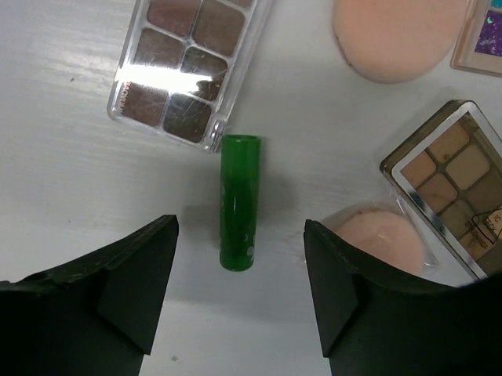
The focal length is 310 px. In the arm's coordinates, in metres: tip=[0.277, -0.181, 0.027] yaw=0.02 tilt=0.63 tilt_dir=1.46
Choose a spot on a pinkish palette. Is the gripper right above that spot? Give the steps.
Pinkish palette: pixel (189, 66)
Going straight down, the gripper lands at: (238, 225)
Gap right in the image ≈ -0.022 m
Gap up in the image ≈ 0.072 m
Image right, in the arm's axes = (cos(yaw), sin(yaw)) = (cos(0.02), sin(0.02)) = (1.000, 0.020)
Image up, in the arm's axes = (-sin(yaw), cos(yaw)) = (-0.020, 1.000)
Move = gap right × image right + gap up × image up = -0.022 × (1.000, 0.020) + 0.072 × (-0.020, 1.000) = (-0.023, 0.072) m
Goal = tip + move = (0.277, -0.181) + (-0.023, 0.072) = (0.254, -0.109) m
Length of the move = √((-0.023)² + 0.072²) = 0.076 m
Lined up (within 0.02 m)? 0.076 ≥ 0.02, so no
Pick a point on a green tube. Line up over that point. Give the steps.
Green tube: pixel (239, 202)
Going straight down, the gripper lands at: (238, 225)
Gap right in the image ≈ 0.000 m
Gap up in the image ≈ 0.011 m
Image right, in the arm's axes = (cos(yaw), sin(yaw)) = (cos(0.02), sin(0.02)) = (1.000, 0.020)
Image up, in the arm's axes = (-sin(yaw), cos(yaw)) = (-0.020, 1.000)
Move = gap right × image right + gap up × image up = 0.000 × (1.000, 0.020) + 0.011 × (-0.020, 1.000) = (0.000, 0.011) m
Goal = tip + move = (0.277, -0.181) + (0.000, 0.011) = (0.277, -0.170) m
Length of the move = √(0.000² + 0.011²) = 0.011 m
Lined up before moving (within 0.02 m)? 0.011 < 0.02, so yes
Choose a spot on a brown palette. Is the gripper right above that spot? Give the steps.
Brown palette: pixel (455, 184)
Going straight down, the gripper lands at: (238, 225)
Gap right in the image ≈ 0.115 m
Gap up in the image ≈ 0.017 m
Image right, in the arm's axes = (cos(yaw), sin(yaw)) = (cos(0.02), sin(0.02)) = (1.000, 0.020)
Image up, in the arm's axes = (-sin(yaw), cos(yaw)) = (-0.020, 1.000)
Move = gap right × image right + gap up × image up = 0.115 × (1.000, 0.020) + 0.017 × (-0.020, 1.000) = (0.115, 0.019) m
Goal = tip + move = (0.277, -0.181) + (0.115, 0.019) = (0.392, -0.162) m
Length of the move = √(0.115² + 0.019²) = 0.117 m
Lined up (within 0.02 m)? 0.117 ≥ 0.02, so no
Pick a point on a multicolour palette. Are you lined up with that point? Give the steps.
Multicolour palette: pixel (486, 40)
Going straight down, the gripper lands at: (238, 225)
Gap right in the image ≈ 0.117 m
Gap up in the image ≈ 0.087 m
Image right, in the arm's axes = (cos(yaw), sin(yaw)) = (cos(0.02), sin(0.02)) = (1.000, 0.020)
Image up, in the arm's axes = (-sin(yaw), cos(yaw)) = (-0.020, 1.000)
Move = gap right × image right + gap up × image up = 0.117 × (1.000, 0.020) + 0.087 × (-0.020, 1.000) = (0.115, 0.089) m
Goal = tip + move = (0.277, -0.181) + (0.115, 0.089) = (0.392, -0.092) m
Length of the move = √(0.115² + 0.089²) = 0.145 m
Lined up (within 0.02 m)? 0.145 ≥ 0.02, so no
